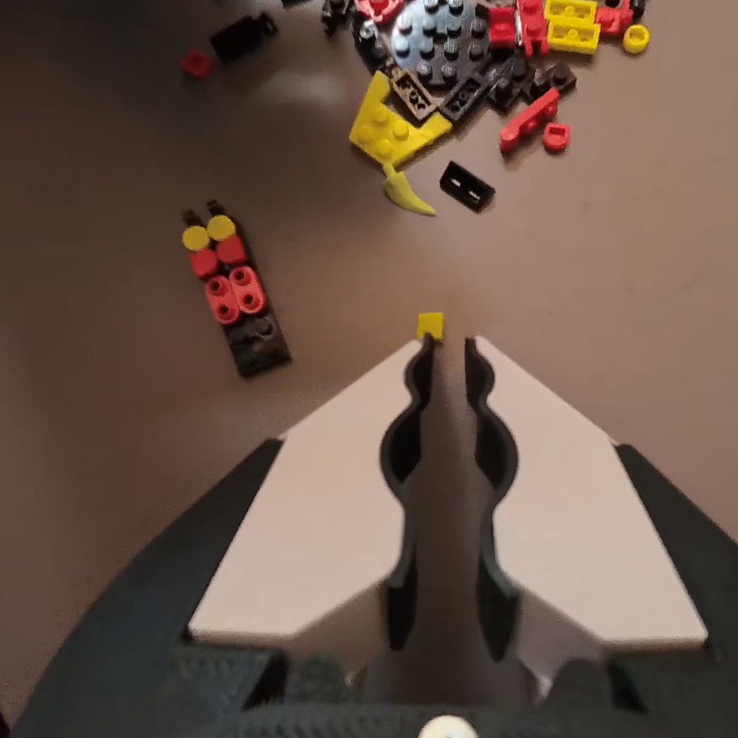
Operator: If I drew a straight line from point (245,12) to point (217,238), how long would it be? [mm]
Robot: Straight line: 85 mm.
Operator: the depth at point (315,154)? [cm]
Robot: Roughly 18.0 cm.
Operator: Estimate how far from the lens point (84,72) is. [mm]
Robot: Close to 202 mm.
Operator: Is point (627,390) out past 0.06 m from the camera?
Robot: yes
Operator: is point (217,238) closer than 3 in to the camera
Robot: no
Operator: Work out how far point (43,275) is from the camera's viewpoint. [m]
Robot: Around 0.192 m.
